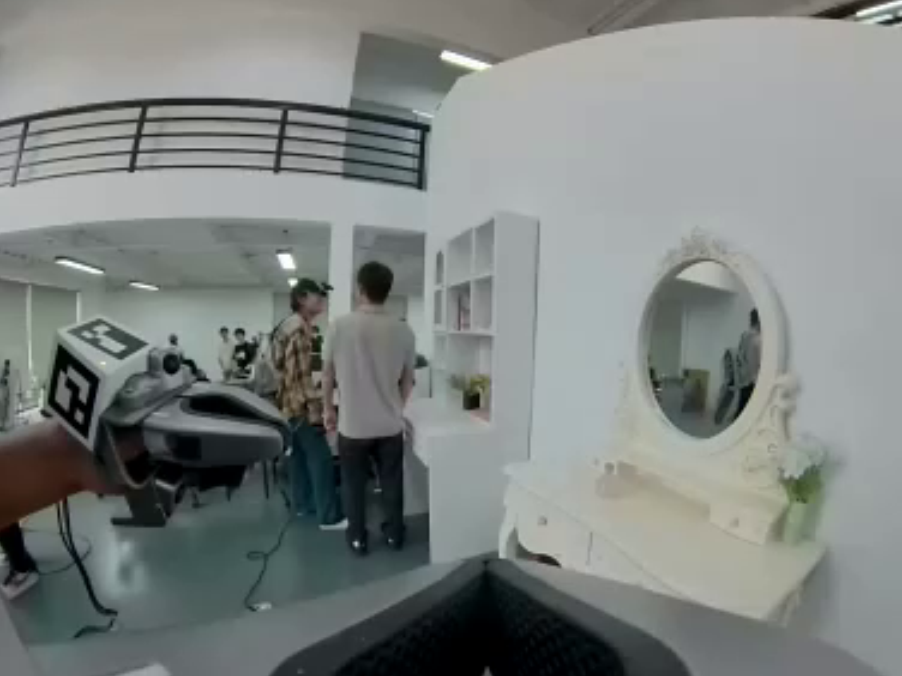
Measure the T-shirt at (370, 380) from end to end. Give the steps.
Actual span ≈ 66.3 cm
Edge pixels: (370, 312), (370, 437)
Span in pixels = 437 − 312 = 125 px
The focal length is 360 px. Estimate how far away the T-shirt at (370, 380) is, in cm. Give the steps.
Depth = focal length × actual span / span in pixels = 360 × 66.3 / 125 = 190.9 cm
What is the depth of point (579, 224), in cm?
157.4
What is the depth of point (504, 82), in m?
2.06
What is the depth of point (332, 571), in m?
1.79
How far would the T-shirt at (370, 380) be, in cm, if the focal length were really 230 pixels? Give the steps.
Depth = focal length × actual span / span in pixels = 230 × 66.3 / 125 = 122.0 cm
